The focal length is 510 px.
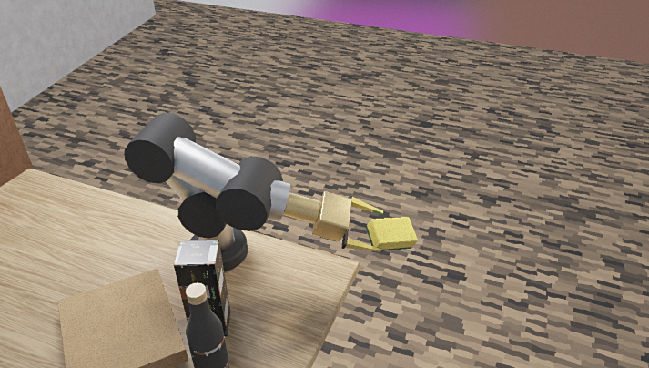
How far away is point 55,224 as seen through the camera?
1282mm

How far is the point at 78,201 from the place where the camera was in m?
1.357

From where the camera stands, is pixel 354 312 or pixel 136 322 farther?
pixel 354 312

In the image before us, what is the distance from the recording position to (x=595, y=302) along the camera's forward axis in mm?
2163

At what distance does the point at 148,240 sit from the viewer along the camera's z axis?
1.233 metres

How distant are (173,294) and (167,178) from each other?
258 millimetres

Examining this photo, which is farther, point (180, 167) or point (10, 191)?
point (10, 191)

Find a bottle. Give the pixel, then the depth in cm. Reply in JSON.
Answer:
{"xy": [207, 342], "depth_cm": 83.1}

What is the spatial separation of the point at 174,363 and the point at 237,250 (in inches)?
11.28

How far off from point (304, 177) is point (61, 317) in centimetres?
197.0

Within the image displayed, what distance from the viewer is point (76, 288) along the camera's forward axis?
1111 millimetres

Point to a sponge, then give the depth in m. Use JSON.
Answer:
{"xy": [391, 233], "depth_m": 1.040}

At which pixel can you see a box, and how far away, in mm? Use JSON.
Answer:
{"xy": [121, 328], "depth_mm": 981}

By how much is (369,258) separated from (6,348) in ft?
5.303

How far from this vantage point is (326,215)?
100.0 cm

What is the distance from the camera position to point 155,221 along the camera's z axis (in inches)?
50.82

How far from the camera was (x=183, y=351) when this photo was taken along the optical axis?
3.091ft

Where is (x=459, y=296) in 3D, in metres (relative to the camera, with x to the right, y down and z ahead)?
(0.576, 0.481, 2.192)

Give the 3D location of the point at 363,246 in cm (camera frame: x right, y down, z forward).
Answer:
(7.7, 12.3, 101.4)
